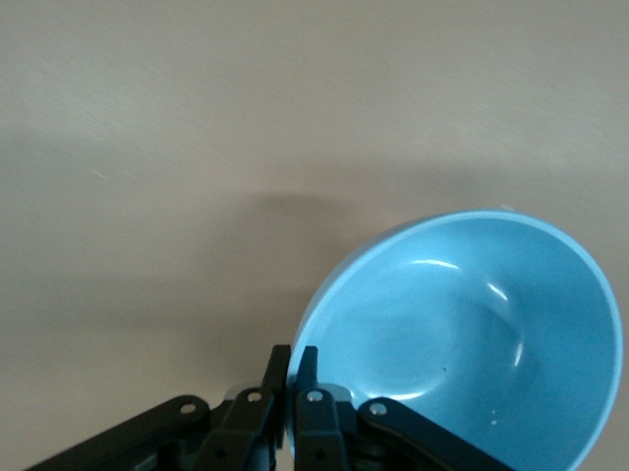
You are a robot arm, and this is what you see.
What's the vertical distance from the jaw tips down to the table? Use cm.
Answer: 8.8
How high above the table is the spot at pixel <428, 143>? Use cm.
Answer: 0.0
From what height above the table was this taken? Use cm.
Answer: 23.3
